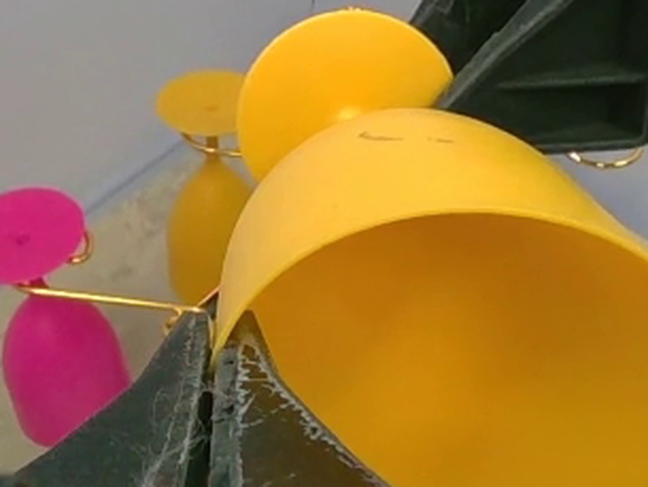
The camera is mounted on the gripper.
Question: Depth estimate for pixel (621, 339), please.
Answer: About 166 millimetres

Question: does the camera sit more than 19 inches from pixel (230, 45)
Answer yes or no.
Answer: Yes

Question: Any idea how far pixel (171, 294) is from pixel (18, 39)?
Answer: About 273 millimetres

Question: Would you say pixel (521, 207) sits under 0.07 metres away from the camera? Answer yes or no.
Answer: No

